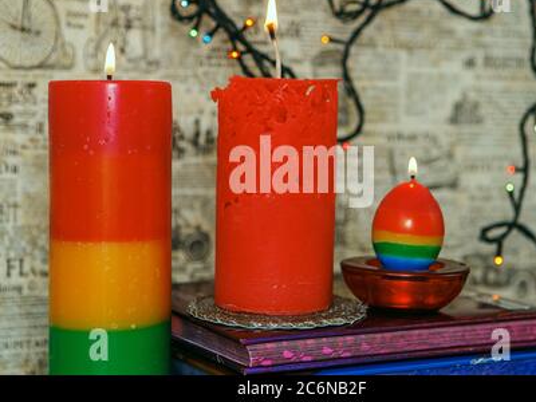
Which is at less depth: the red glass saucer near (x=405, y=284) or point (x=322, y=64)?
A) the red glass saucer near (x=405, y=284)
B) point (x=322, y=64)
A)
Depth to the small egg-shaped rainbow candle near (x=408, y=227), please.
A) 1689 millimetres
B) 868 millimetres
B)
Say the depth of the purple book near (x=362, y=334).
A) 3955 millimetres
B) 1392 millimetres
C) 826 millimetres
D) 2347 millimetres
C)
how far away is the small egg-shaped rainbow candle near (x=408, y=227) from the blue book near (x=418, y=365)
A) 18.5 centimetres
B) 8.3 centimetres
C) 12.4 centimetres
B)
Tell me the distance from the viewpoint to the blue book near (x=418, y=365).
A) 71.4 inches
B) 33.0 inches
B)
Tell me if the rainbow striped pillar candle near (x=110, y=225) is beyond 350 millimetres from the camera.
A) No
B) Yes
B)
